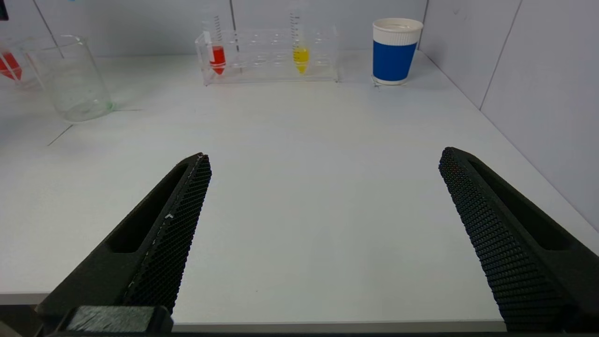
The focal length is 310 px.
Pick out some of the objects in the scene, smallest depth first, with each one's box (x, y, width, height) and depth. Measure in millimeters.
clear plastic beaker: [21, 35, 92, 88], 392 mm
blue white paper cup: [373, 18, 51, 67], 453 mm
tube with red liquid: [203, 4, 23, 71], 504 mm
tube with yellow liquid: [290, 0, 20, 74], 518 mm
clear test tube rack: [196, 26, 143, 60], 591 mm

